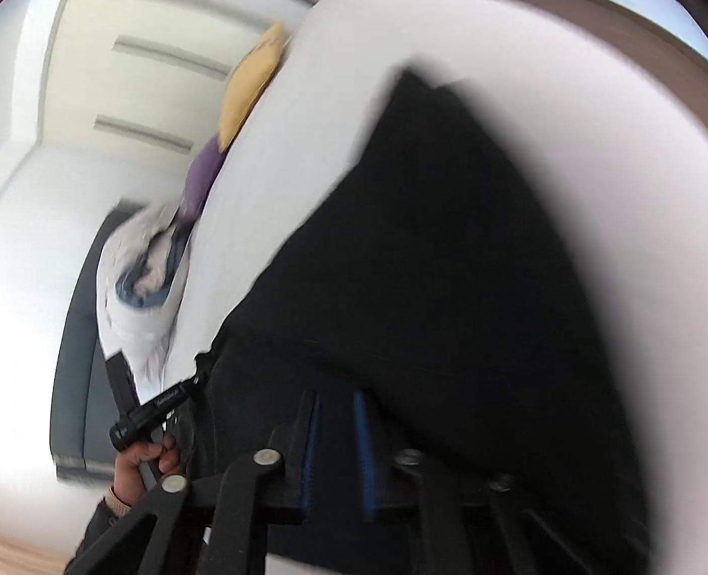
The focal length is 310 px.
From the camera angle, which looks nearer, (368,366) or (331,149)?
(368,366)

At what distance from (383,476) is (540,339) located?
66mm

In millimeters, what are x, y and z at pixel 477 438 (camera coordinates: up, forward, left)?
(-52, 93, -45)

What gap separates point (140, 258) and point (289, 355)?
1125mm

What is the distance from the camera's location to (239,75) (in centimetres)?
84.2

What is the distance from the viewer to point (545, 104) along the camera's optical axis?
106 millimetres

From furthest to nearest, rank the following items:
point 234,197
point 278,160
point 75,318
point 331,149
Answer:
point 75,318, point 234,197, point 278,160, point 331,149

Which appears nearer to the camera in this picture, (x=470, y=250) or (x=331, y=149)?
(x=470, y=250)

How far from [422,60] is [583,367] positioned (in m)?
0.239

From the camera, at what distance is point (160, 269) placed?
99.5 centimetres

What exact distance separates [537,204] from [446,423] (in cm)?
8.8

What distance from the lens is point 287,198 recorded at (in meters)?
0.337

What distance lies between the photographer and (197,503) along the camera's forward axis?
54 mm

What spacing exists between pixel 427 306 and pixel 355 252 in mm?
57

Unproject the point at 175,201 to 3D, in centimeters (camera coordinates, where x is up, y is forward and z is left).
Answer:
(46.5, 134.5, 90.2)

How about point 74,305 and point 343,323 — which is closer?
point 343,323

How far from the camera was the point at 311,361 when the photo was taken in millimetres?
173

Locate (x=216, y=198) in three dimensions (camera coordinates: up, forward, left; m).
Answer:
(0.287, 0.869, 0.424)

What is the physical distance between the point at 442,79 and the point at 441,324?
0.540ft

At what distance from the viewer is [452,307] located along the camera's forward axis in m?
0.116

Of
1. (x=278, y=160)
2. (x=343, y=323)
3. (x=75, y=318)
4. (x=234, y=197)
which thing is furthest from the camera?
(x=75, y=318)

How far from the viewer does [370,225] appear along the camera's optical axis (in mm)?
161

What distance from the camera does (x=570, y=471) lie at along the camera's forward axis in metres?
0.064
